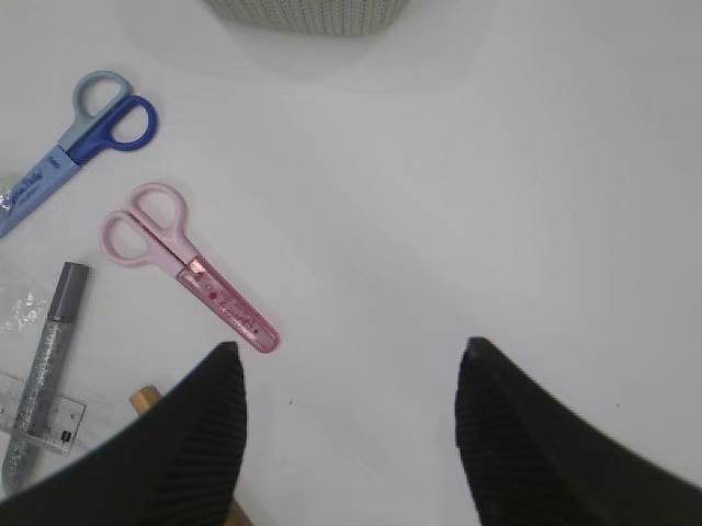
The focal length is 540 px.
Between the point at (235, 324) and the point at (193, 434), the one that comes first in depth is the point at (193, 434).
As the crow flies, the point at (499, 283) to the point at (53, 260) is 10.2 inches.
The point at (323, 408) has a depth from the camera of 12.0 inches.
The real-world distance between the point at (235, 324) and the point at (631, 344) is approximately 8.8 inches.
